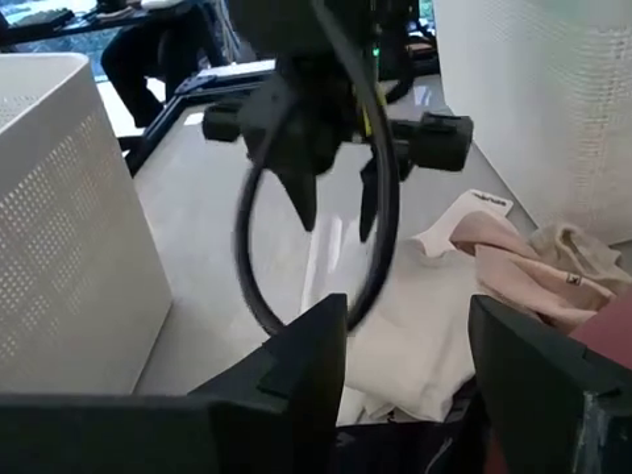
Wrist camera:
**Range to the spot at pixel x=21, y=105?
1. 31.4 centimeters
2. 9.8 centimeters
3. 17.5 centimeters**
1. 31.4 centimeters

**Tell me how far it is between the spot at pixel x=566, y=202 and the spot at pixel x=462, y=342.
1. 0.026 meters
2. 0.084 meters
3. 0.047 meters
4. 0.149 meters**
4. 0.149 meters

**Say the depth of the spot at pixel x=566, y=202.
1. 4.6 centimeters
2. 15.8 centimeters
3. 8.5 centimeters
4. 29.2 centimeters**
4. 29.2 centimeters

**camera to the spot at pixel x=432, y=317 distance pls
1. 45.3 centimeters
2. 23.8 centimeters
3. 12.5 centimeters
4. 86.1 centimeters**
2. 23.8 centimeters

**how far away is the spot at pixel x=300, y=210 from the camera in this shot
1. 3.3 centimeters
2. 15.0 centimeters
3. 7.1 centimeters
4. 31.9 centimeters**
4. 31.9 centimeters

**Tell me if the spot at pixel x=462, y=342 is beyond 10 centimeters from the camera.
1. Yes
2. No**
1. Yes

